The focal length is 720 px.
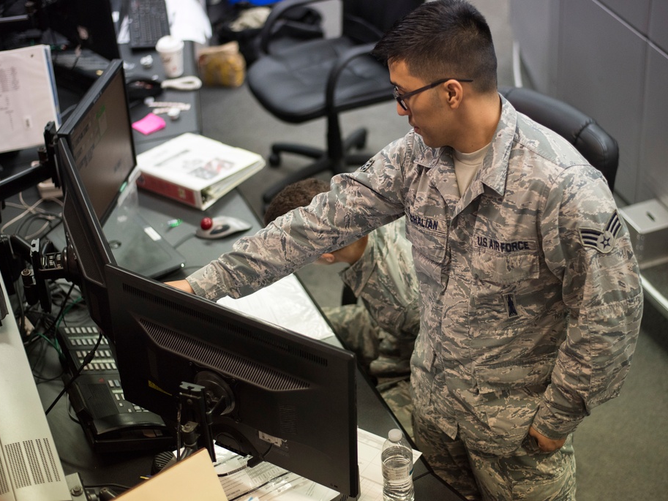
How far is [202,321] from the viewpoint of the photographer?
1.25 m

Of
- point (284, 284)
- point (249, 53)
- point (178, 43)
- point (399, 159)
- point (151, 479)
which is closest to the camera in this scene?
point (151, 479)

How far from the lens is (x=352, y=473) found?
1.25 meters

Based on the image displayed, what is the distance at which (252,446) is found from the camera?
4.44 feet

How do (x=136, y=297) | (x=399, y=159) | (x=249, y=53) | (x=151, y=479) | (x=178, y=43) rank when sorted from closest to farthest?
(x=151, y=479)
(x=136, y=297)
(x=399, y=159)
(x=178, y=43)
(x=249, y=53)

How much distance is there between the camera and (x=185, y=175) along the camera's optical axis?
2334mm

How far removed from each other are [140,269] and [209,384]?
822mm

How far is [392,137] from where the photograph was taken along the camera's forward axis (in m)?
4.05

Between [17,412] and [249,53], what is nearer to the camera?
[17,412]

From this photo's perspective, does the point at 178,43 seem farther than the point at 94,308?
Yes

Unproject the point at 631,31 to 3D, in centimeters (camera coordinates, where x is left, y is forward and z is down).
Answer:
(-121, 293, -89)

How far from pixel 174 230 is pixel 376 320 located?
27.6 inches

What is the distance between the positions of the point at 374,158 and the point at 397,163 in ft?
0.20

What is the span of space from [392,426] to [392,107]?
2.99 metres

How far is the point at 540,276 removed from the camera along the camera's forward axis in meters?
1.43

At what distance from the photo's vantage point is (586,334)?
139 cm

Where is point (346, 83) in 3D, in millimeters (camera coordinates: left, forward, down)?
(-58, 3346, -775)

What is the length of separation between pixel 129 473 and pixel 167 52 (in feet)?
6.34

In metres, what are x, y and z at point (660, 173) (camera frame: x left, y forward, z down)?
(-1.36, 3.00, -0.32)

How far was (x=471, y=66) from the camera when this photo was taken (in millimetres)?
1333

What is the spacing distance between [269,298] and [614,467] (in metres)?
1.29

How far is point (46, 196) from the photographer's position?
231 cm

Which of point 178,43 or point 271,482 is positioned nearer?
point 271,482
